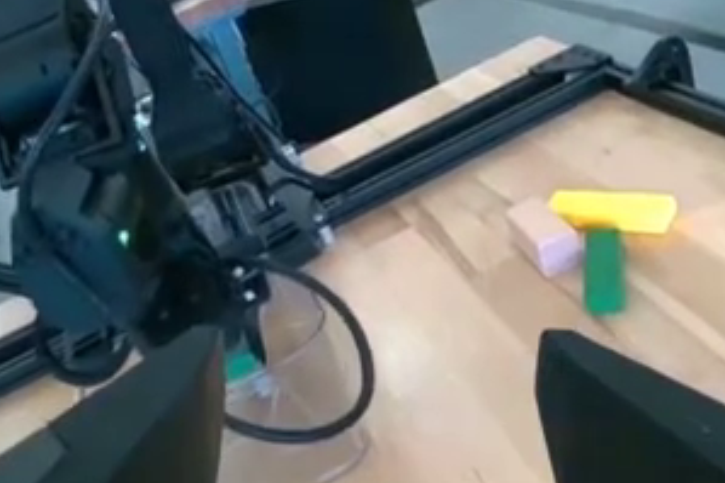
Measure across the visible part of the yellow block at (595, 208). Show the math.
Actual size ≈ 8.9 cm
Edge pixels: (549, 204), (674, 215)
Size in pixels = √((674 - 549)² + (215 - 204)²) = 125 px
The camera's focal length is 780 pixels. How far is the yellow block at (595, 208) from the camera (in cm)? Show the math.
Distance = focal length · actual size / size in pixels = 780 · 8.9 / 125 = 55.5 cm
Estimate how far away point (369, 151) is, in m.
0.784
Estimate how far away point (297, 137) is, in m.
2.855
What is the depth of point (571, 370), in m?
0.091
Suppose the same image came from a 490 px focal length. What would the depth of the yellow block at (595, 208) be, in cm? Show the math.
Distance = focal length · actual size / size in pixels = 490 · 8.9 / 125 = 34.9 cm
